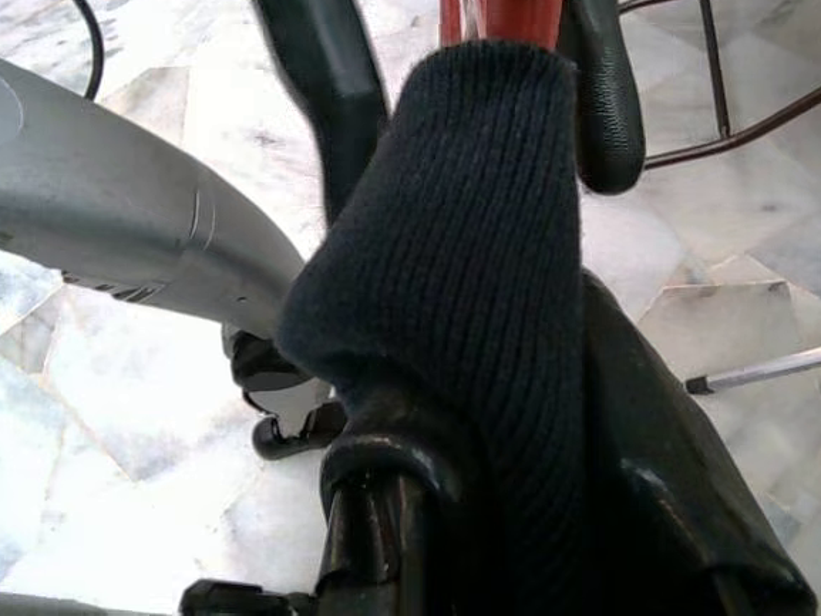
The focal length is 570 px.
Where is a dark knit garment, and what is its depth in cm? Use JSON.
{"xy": [443, 275], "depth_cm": 5.8}
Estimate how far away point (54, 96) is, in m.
0.278
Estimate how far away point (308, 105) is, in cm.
11.1
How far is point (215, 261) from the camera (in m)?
0.349
